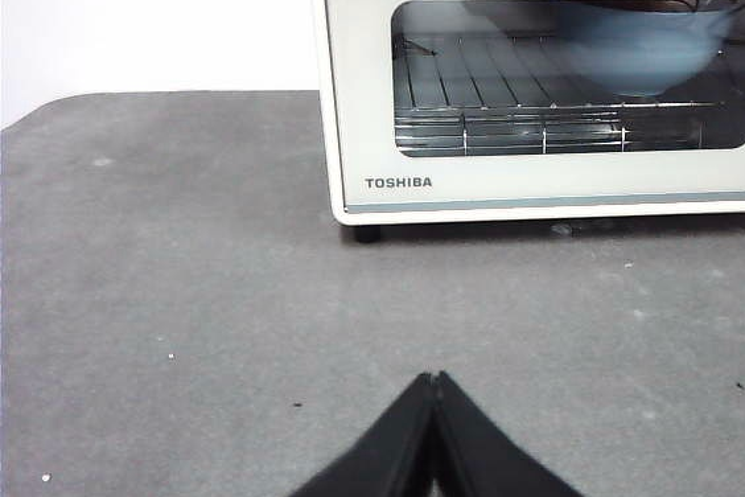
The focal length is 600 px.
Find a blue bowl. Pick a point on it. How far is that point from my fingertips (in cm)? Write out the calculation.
Where the fingertips would meet: at (437, 414), depth: about 12.3 cm
Blue bowl: at (632, 52), depth: about 34.3 cm
Forward = object depth - fingertip depth = 34.3 - 12.3 = 22.0 cm
Right of the fingertips: about 11.2 cm
Down from the fingertips: about -15.4 cm
Total distance = sqrt(forward^2 + right^2 + down^2) = sqrt(22.0^2 + 11.2^2 + (-15.4)^2) = 29.1 cm
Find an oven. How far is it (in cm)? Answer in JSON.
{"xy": [655, 72], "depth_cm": 35.1}
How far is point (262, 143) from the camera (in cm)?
56.7
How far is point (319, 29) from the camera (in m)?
0.32
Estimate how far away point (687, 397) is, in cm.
29.2
